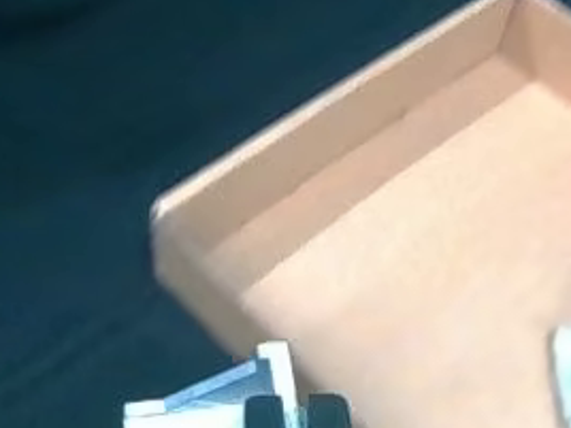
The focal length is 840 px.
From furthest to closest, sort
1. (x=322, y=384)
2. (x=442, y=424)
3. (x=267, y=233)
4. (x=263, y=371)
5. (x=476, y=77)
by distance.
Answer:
(x=476, y=77) > (x=267, y=233) > (x=442, y=424) > (x=322, y=384) > (x=263, y=371)

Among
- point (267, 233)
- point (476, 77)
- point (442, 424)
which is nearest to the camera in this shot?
point (442, 424)

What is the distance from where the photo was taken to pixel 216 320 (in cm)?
28.6

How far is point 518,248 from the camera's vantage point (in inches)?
13.00

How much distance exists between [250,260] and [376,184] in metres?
0.06

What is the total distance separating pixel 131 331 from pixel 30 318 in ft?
0.12

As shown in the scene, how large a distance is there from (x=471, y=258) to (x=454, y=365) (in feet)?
0.15

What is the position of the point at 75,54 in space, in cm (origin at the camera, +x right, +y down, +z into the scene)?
(-9.5, -7.2, 36.9)

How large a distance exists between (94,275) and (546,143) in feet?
0.65

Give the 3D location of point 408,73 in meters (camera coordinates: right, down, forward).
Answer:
(0.050, -0.058, 0.343)

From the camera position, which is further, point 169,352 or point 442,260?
point 442,260

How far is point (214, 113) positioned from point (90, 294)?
0.10 metres

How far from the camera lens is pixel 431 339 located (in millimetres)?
303

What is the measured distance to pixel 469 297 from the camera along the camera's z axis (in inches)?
12.38

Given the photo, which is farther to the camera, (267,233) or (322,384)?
(267,233)

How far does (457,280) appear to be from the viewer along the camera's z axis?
318 mm

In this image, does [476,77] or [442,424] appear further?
[476,77]

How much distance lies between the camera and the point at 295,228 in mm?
325

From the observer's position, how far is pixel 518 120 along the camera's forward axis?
0.37 meters

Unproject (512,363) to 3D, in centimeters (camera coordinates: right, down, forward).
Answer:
(7.7, 5.0, 30.1)

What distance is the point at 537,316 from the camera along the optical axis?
313 millimetres

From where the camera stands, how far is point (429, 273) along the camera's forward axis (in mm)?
319

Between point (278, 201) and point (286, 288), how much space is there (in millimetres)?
39
